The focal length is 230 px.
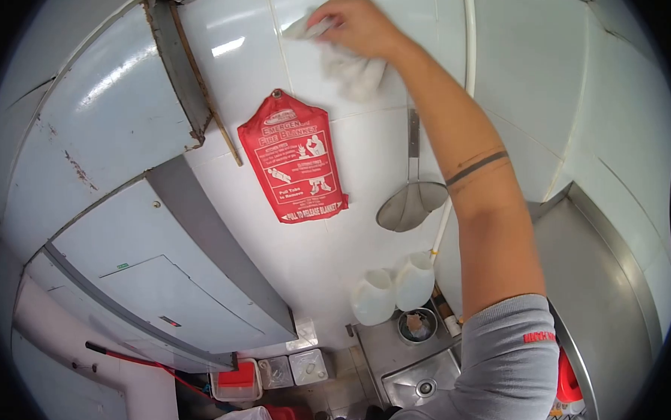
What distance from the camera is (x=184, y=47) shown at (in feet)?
0.682

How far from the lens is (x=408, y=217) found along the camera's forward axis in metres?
0.591

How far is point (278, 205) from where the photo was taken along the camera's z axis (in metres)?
0.469

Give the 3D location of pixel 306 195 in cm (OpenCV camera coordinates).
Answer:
(-5.8, -2.9, 46.1)

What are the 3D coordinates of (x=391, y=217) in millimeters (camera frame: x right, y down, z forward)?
(143, 20, 585)

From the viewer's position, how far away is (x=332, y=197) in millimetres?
478

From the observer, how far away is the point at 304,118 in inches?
13.90

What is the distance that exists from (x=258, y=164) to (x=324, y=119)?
0.142m

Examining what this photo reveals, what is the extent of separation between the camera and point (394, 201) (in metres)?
0.543

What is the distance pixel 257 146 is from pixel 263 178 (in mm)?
70

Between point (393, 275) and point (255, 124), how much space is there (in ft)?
2.615

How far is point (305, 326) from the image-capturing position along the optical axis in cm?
151.4

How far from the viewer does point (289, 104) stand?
13.67 inches

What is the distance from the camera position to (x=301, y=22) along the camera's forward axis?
0.259 m

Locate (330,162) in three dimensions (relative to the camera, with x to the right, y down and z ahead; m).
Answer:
(-0.010, -0.088, 0.427)
